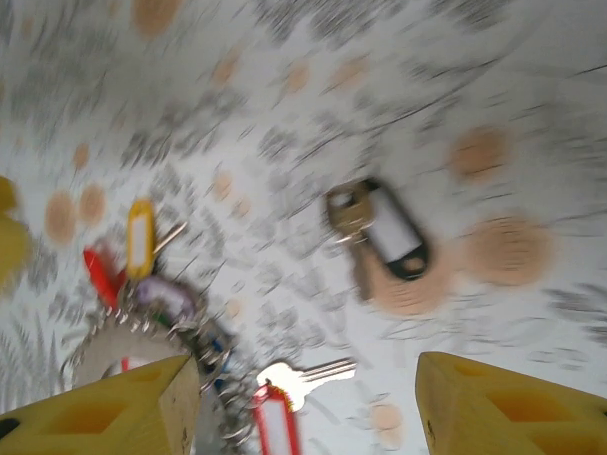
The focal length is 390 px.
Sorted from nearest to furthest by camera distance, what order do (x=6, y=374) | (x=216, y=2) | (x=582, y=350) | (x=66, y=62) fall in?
1. (x=582, y=350)
2. (x=216, y=2)
3. (x=66, y=62)
4. (x=6, y=374)

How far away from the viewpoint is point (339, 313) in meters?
0.18

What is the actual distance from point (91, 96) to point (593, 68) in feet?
0.95

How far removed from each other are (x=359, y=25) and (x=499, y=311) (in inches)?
5.33

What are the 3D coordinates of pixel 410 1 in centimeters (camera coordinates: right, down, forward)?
(4.5, -9.6, 16.3)

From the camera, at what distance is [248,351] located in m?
0.21

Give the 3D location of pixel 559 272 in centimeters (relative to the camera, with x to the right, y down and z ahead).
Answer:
(9.2, 1.6, 13.9)

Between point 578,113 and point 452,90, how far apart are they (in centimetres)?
4.5

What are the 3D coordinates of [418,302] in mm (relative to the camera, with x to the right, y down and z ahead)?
(48, 31, 164)

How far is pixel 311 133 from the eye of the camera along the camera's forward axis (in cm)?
18.7

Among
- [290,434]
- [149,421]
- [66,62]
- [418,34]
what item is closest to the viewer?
[149,421]

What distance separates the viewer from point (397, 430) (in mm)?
169

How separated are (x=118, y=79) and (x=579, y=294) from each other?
280 millimetres

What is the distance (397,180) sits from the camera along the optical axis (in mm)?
167

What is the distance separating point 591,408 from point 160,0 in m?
0.28

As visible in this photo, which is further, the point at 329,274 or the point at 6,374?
the point at 6,374

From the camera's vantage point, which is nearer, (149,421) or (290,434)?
(149,421)

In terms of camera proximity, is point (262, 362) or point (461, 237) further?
point (262, 362)

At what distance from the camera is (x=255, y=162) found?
0.20 m

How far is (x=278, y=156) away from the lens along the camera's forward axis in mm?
196

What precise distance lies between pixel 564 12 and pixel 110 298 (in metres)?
0.27

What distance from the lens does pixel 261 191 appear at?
20.2cm

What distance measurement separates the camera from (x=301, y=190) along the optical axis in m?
0.19
